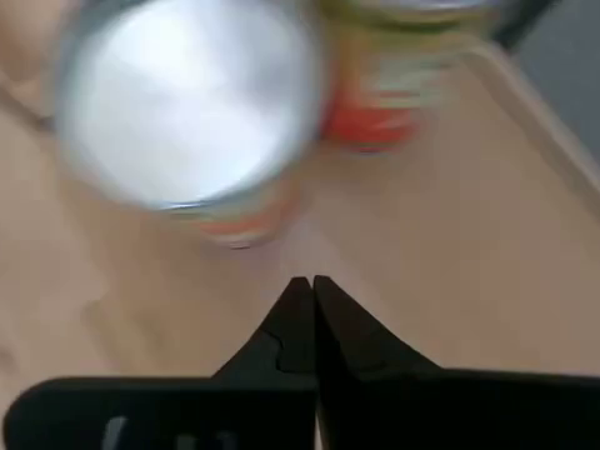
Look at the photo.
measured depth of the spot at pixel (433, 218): 7.3 inches.
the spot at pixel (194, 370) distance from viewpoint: 8.3 inches.
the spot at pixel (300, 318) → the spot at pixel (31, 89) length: 10.2 inches.
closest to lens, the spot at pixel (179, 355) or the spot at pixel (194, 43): The spot at pixel (194, 43).
